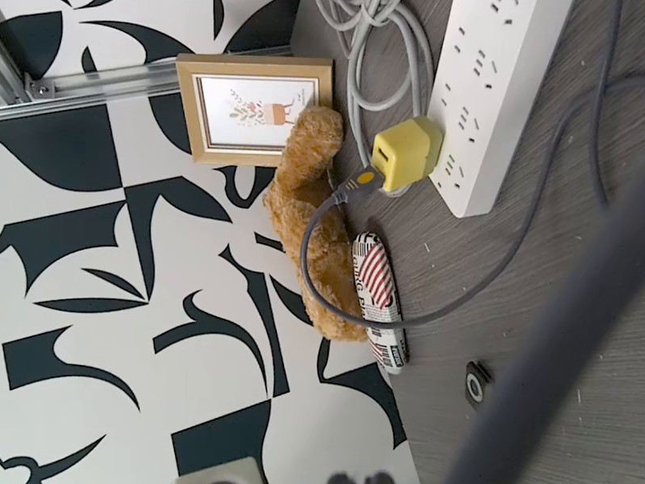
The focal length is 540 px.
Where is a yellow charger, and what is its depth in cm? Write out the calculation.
Position in the image: (407, 149)
Opposite edges: (375, 169), (444, 135)
Size in the image = sqrt((444 - 375)^2 + (169 - 135)^2) = 77 px
True size ≈ 5.5 cm
Depth = focal length * true size / size in the image = 540 * 5.5 / 77 = 38.6 cm
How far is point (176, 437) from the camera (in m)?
0.700
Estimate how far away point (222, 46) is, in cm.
82.1
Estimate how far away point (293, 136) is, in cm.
66.6
